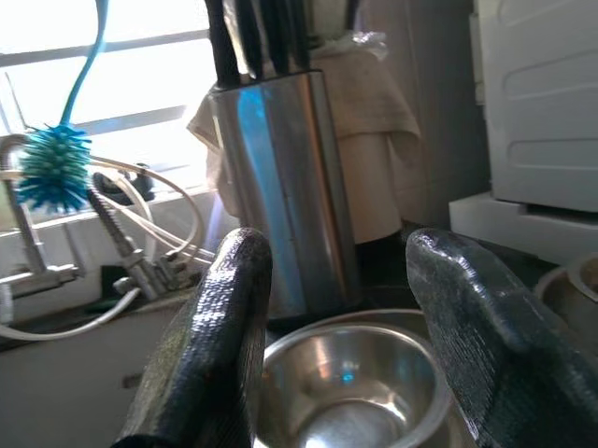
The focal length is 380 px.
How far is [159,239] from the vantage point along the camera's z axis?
49.1 centimetres

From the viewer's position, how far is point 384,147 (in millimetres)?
485

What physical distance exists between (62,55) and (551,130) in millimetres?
657

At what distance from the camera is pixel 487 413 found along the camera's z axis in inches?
2.52

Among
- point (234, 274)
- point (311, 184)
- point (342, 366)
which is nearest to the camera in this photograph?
point (234, 274)

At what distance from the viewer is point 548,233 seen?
44.0cm

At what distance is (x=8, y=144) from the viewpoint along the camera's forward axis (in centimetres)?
44.2

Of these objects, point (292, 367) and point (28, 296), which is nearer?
point (292, 367)

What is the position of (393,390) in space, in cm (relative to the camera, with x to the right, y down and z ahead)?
(6.6, 11.3, 25.7)

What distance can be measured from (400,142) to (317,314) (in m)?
0.252

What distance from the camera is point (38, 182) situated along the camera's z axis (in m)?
0.351

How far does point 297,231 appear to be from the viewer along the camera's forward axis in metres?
0.361

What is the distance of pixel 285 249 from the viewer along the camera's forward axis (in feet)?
1.199

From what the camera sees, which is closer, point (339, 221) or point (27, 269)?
point (339, 221)

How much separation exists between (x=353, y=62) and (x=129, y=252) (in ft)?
1.121

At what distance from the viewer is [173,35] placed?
551mm

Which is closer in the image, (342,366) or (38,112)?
(342,366)

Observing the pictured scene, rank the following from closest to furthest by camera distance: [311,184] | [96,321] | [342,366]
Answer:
[342,366] → [311,184] → [96,321]

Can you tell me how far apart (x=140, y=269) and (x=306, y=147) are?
21.3 cm

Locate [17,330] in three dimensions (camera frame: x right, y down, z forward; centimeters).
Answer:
(-35.6, 13.1, 47.3)

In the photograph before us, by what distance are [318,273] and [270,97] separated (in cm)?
17.2

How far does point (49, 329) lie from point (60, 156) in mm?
261

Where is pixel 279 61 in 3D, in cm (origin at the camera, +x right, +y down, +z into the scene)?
(-1.9, -17.1, 38.3)
